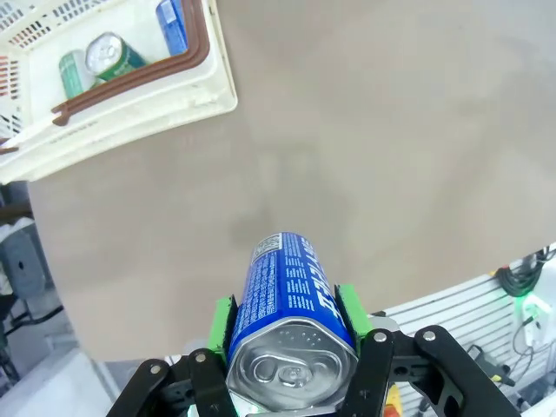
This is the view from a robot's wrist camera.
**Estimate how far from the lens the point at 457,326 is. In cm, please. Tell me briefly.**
56.5 centimetres from the camera.

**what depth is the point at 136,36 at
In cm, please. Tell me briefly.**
37.4 centimetres, roughly.

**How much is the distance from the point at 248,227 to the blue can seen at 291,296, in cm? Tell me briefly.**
About 31.5 centimetres, straight-line.

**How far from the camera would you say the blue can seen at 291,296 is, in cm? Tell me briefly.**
It's 12.4 centimetres away.

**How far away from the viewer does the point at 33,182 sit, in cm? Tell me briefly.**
40.0 centimetres from the camera.

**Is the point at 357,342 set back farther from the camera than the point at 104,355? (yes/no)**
no

